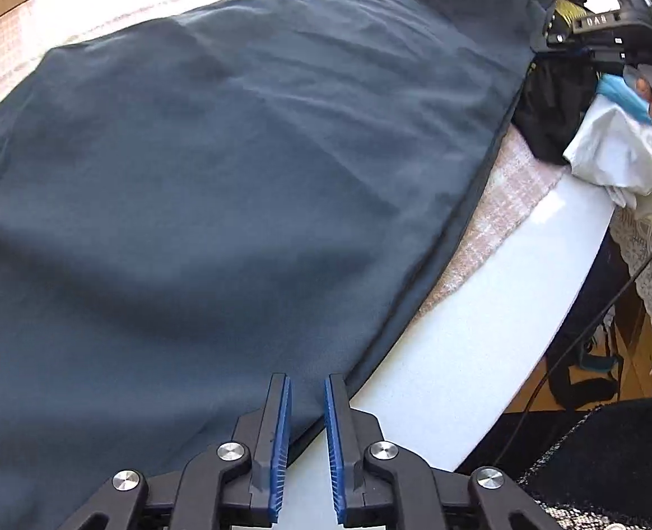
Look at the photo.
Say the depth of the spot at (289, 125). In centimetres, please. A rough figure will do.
Depth: 18 centimetres.

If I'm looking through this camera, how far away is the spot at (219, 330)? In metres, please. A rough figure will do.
It's roughly 0.14 metres from the lens.

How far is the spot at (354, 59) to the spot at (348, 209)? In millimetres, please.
Somewhere around 131 millimetres.

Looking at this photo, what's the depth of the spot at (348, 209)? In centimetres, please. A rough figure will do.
Close to 18 centimetres.

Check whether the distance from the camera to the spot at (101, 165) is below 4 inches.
No.

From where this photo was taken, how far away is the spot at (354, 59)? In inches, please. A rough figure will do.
Looks like 9 inches.

